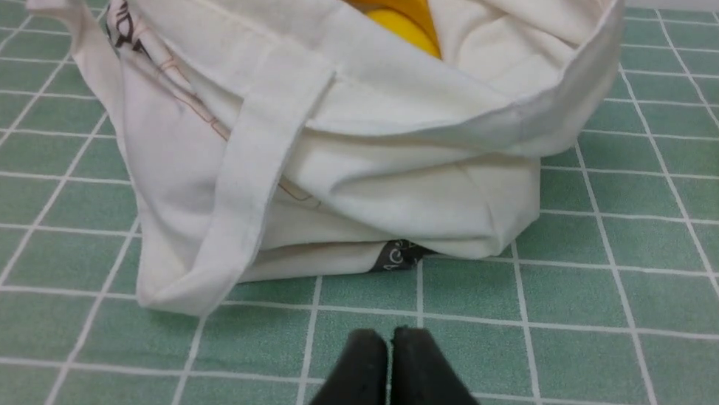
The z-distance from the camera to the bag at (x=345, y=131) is 242 mm.
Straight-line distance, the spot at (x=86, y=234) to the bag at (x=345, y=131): 166 mm.
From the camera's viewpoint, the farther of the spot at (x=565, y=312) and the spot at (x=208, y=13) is the spot at (x=565, y=312).
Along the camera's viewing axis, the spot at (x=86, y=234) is 336 mm out.
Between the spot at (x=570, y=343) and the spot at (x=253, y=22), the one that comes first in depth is the spot at (x=253, y=22).
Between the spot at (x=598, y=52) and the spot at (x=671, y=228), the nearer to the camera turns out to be the spot at (x=598, y=52).
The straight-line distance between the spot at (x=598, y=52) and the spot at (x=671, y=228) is 142 mm.
